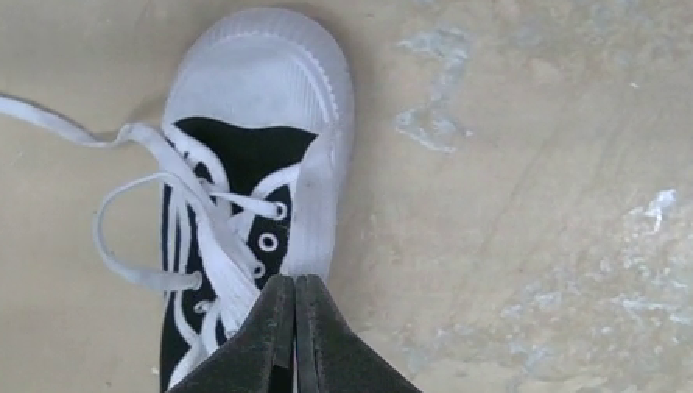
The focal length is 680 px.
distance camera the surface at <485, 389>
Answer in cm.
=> 37.1cm
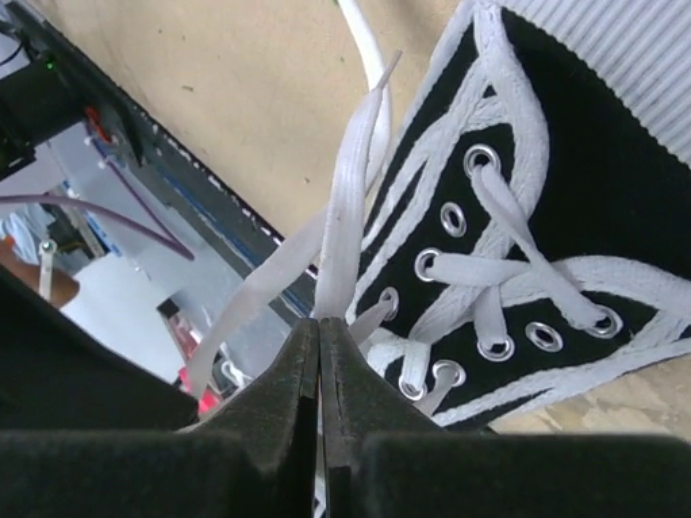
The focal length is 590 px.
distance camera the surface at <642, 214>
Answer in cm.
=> 10.4cm
